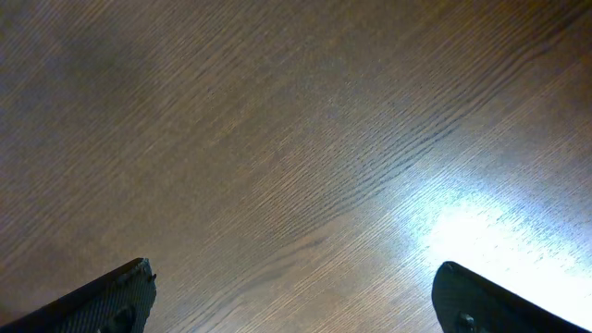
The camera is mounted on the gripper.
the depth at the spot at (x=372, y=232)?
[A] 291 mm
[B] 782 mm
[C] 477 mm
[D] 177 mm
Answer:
[A] 291 mm
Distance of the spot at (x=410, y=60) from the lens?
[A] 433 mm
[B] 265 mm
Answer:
[B] 265 mm
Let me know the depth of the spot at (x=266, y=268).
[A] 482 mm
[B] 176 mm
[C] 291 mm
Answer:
[C] 291 mm
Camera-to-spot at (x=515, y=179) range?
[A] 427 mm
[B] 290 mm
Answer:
[B] 290 mm
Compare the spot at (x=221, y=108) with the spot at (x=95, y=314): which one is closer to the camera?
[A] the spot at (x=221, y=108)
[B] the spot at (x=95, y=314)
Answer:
[B] the spot at (x=95, y=314)
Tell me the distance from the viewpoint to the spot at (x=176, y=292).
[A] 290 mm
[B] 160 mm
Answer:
[A] 290 mm
